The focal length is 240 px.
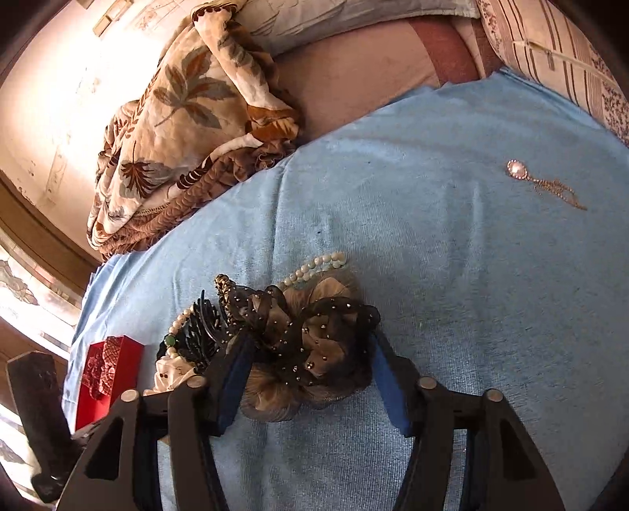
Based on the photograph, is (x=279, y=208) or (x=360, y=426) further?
(x=279, y=208)

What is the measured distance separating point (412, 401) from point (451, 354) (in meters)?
0.061

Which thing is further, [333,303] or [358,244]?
[358,244]

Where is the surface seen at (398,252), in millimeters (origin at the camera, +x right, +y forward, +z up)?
(61, 160, 13)

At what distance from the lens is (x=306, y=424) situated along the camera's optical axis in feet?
0.422

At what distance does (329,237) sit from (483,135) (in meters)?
0.196

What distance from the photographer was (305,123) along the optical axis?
1.112ft

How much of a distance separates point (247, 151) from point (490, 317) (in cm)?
39.0

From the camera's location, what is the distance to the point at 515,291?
103mm

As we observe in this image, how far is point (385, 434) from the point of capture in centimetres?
10.4

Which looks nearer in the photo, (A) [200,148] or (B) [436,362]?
(B) [436,362]

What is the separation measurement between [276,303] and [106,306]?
1.990 feet

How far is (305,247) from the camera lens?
0.210 m

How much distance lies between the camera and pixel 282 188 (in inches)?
11.28

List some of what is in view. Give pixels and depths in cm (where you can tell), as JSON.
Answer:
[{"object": "pendant earring", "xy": [519, 171]}, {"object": "dark sheer grey scrunchie", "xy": [311, 341], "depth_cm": 11.0}]

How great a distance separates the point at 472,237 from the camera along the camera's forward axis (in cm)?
13.4

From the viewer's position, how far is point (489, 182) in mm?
144

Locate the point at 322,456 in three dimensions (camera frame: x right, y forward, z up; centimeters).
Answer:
(0.7, 11.2, -11.0)
